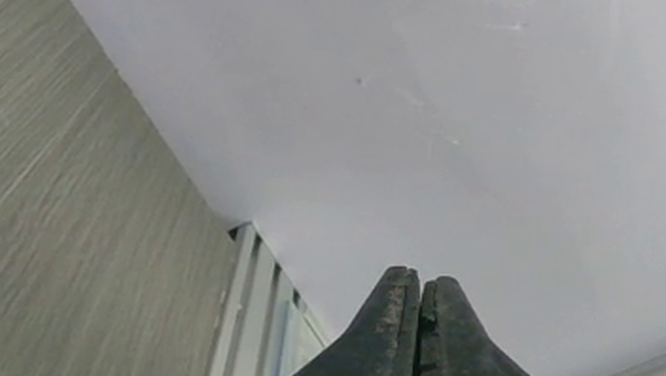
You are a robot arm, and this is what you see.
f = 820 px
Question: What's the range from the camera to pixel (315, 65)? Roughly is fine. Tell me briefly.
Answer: Around 58 cm.

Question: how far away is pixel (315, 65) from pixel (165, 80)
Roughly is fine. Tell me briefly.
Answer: Looks like 10 cm.

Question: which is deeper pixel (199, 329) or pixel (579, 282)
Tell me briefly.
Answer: Pixel (579, 282) is more distant.

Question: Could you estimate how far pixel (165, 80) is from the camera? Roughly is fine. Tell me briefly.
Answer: Estimated at 58 cm.

